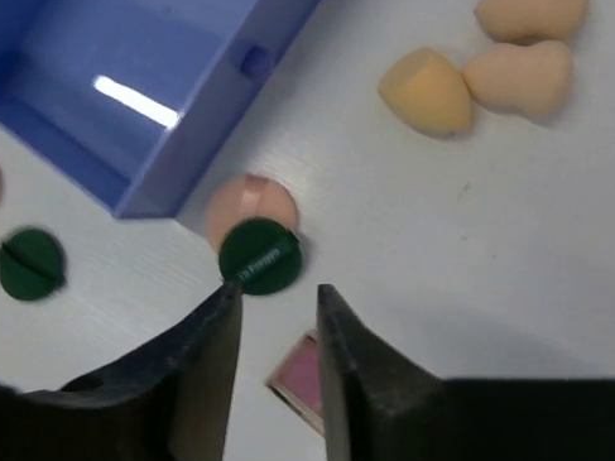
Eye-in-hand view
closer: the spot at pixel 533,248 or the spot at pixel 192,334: The spot at pixel 192,334
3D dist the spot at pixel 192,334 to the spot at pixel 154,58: 27.5 cm
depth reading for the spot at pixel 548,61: 26.2 cm
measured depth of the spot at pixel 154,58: 32.7 cm
